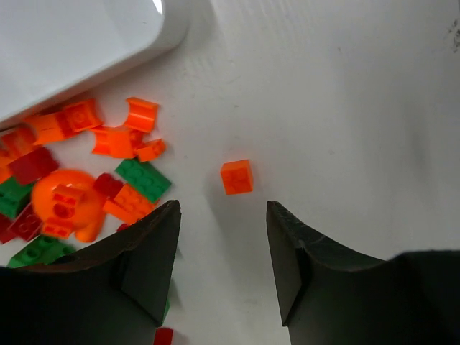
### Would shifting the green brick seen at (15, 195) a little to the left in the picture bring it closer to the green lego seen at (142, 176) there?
no

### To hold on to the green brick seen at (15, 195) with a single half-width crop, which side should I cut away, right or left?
right

